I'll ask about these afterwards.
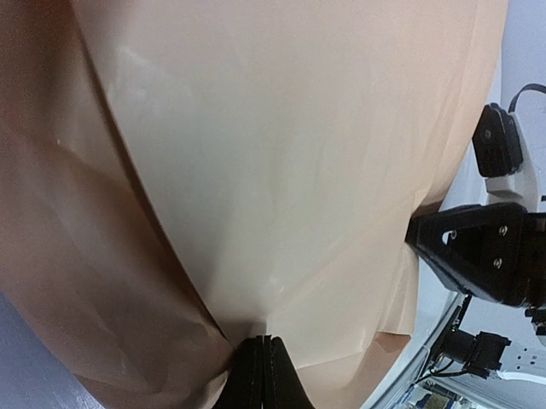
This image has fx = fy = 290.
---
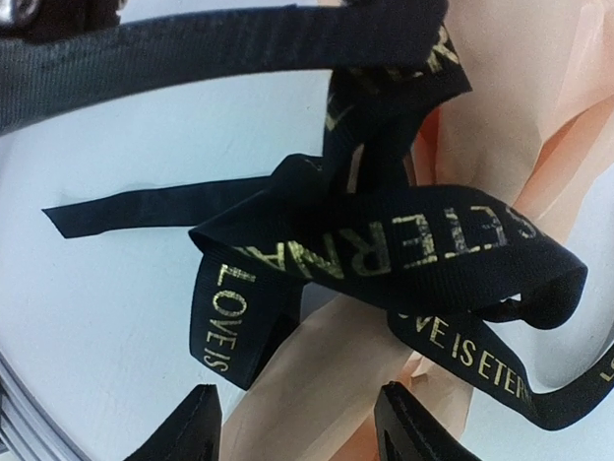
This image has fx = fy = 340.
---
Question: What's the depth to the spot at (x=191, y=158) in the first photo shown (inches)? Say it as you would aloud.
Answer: three inches

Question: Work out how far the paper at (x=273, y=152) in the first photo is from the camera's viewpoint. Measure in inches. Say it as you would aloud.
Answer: four inches

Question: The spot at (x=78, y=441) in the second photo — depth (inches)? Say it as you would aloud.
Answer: eight inches

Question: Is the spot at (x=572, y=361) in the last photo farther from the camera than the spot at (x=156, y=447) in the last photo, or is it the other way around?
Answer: the spot at (x=572, y=361) in the last photo

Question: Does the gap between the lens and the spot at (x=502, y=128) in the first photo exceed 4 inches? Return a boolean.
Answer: true

